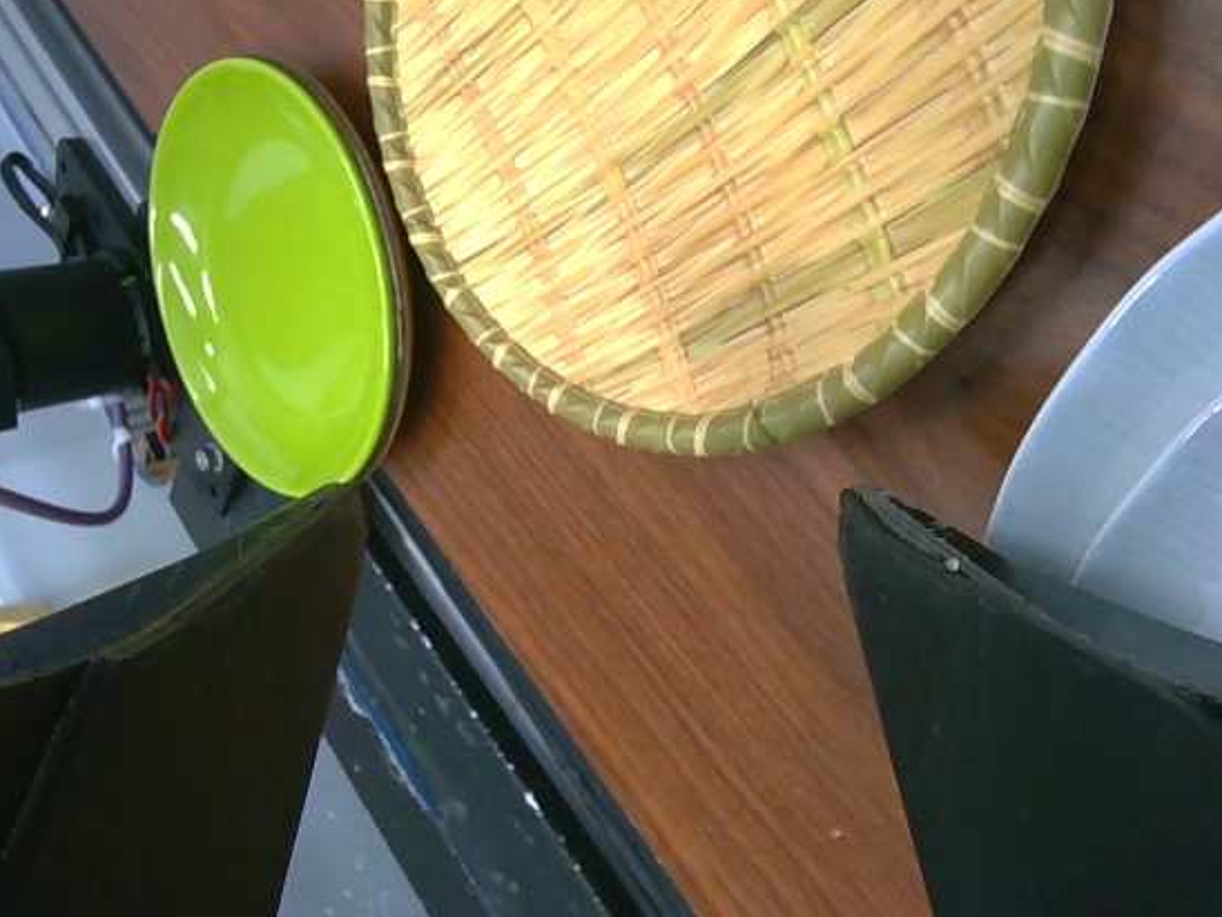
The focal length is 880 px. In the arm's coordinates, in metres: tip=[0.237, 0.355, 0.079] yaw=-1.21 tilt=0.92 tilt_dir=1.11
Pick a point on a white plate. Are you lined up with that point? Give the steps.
White plate: at (1214, 313)
Where the gripper would land if lowered vertically: (739, 442)
Offset right in the image ≈ 0.079 m
Offset up in the image ≈ 0.037 m
Image right, in the arm's axes = (cos(yaw), sin(yaw)) = (cos(-1.21), sin(-1.21)) = (0.353, -0.936)
Image up, in the arm's axes = (-sin(yaw), cos(yaw)) = (0.936, 0.353)
Move = offset right × image right + offset up × image up = 0.079 × (0.353, -0.936) + 0.037 × (0.936, 0.353) = (0.063, -0.061) m
Goal = tip + move = (0.237, 0.355) + (0.063, -0.061) = (0.300, 0.294) m
Length of the move = √(0.063² + (-0.061)²) = 0.088 m
Lined up (within 0.02 m)? 0.088 ≥ 0.02, so no
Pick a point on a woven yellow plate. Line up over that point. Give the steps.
Woven yellow plate: at (728, 112)
Where the gripper would land if lowered vertically: (739, 442)
Offset right in the image ≈ -0.014 m
Offset up in the image ≈ 0.066 m
Image right, in the arm's axes = (cos(yaw), sin(yaw)) = (cos(-1.21), sin(-1.21)) = (0.353, -0.936)
Image up, in the arm's axes = (-sin(yaw), cos(yaw)) = (0.936, 0.353)
Move = offset right × image right + offset up × image up = -0.014 × (0.353, -0.936) + 0.066 × (0.936, 0.353) = (0.057, 0.036) m
Goal = tip + move = (0.237, 0.355) + (0.057, 0.036) = (0.294, 0.391) m
Length of the move = √(0.057² + 0.036²) = 0.067 m
Lined up already (within 0.02 m)? 0.067 ≥ 0.02, so no
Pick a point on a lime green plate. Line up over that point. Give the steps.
Lime green plate: at (277, 257)
Where the gripper would land if lowered vertically: (739, 442)
Offset right in the image ≈ -0.207 m
Offset up in the image ≈ 0.023 m
Image right, in the arm's axes = (cos(yaw), sin(yaw)) = (cos(-1.21), sin(-1.21)) = (0.353, -0.936)
Image up, in the arm's axes = (-sin(yaw), cos(yaw)) = (0.936, 0.353)
Move = offset right × image right + offset up × image up = -0.207 × (0.353, -0.936) + 0.023 × (0.936, 0.353) = (-0.052, 0.202) m
Goal = tip + move = (0.237, 0.355) + (-0.052, 0.202) = (0.185, 0.557) m
Length of the move = √((-0.052)² + 0.202²) = 0.209 m
Lined up already (within 0.02 m)? 0.209 ≥ 0.02, so no
